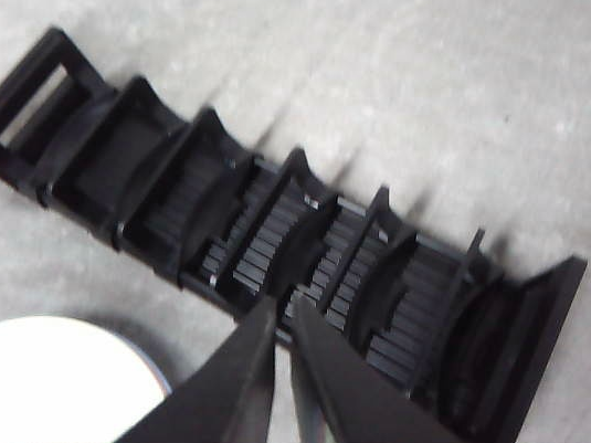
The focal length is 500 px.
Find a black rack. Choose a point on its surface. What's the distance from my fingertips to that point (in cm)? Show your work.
Where the fingertips would meet: at (285, 312), depth: about 12.3 cm
Black rack: at (180, 171), depth: about 36.0 cm
Forward = object depth - fingertip depth = 36.0 - 12.3 = 23.7 cm
Right of the fingertips: about -7.4 cm
Down from the fingertips: about -4.5 cm
Straight-line distance = sqrt(forward^2 + right^2 + down^2) = sqrt(23.7^2 + (-7.4)^2 + (-4.5)^2) = 25.2 cm
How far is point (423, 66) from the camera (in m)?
0.42
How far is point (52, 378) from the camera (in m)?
0.35
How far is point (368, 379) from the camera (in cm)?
8.1
